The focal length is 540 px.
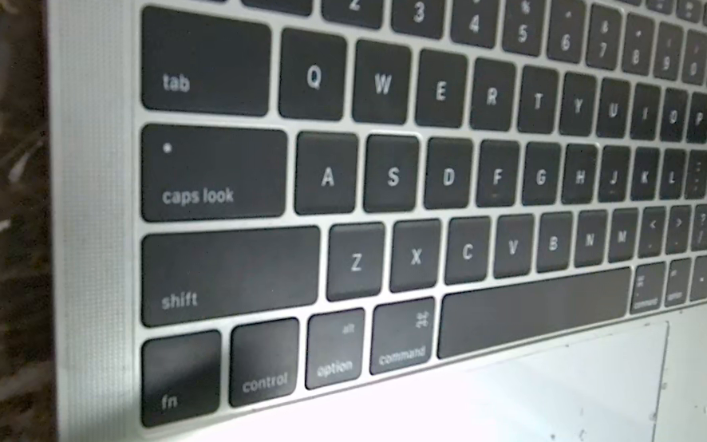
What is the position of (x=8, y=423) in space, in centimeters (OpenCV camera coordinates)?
(-6.2, 3.5, 8.5)

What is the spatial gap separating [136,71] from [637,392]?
213 millimetres

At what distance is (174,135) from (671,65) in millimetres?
177

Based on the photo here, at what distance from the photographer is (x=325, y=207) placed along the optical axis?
11.9 cm

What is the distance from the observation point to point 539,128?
164 mm

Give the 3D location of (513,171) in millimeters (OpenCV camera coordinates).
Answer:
(41, -12, 159)

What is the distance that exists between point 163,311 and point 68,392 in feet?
0.073

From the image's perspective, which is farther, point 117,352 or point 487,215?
point 487,215

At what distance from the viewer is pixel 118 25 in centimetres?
8.8

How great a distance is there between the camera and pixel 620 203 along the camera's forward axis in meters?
0.198

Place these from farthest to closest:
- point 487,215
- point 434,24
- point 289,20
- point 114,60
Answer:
point 487,215 → point 434,24 → point 289,20 → point 114,60

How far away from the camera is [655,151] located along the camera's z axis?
8.19 inches

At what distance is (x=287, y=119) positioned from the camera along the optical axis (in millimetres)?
110

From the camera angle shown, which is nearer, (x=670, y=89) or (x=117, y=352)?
(x=117, y=352)

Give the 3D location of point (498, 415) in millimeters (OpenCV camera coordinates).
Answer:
(40, 54, 171)

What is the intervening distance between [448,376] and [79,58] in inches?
4.66

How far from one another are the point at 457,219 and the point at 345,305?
3.9 cm

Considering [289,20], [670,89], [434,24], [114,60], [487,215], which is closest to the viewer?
[114,60]

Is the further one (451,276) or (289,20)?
(451,276)

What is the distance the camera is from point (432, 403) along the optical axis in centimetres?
15.0

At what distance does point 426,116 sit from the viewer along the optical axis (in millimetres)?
135

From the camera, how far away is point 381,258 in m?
0.131

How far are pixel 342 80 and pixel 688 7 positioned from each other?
0.146 m
